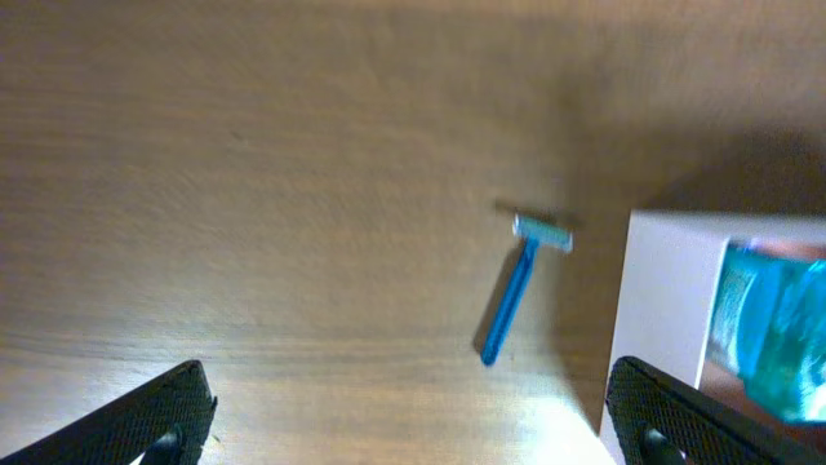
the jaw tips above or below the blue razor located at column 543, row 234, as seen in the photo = below
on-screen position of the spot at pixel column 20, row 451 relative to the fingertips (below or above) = below
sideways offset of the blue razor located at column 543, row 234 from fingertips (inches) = right by 3.6
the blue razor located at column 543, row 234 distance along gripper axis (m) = 0.192
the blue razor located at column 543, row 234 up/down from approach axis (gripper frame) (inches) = down by 2.3
